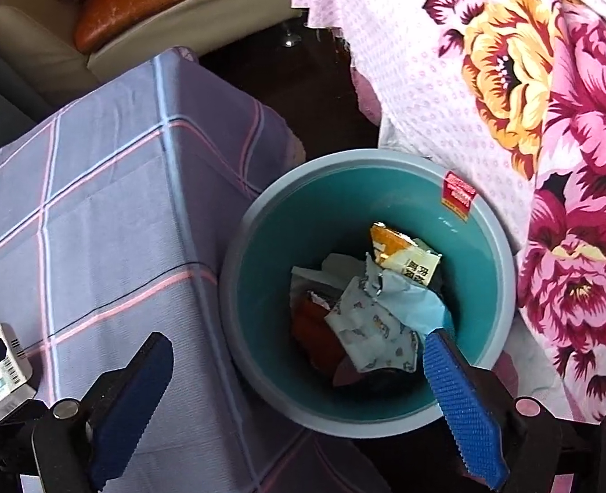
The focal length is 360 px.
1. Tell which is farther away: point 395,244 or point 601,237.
The farther one is point 395,244.
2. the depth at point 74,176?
Approximately 31.8 centimetres.
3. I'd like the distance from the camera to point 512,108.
Point 512,108 sits about 19.3 centimetres away.
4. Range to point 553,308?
The camera is 19.4 centimetres from point 553,308.
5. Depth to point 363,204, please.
That's 36.1 centimetres.
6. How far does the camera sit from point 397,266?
Around 36.0 centimetres.
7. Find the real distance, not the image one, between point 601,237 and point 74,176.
Estimated: 45.0 centimetres.
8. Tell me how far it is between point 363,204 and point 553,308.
Looks like 21.5 centimetres.
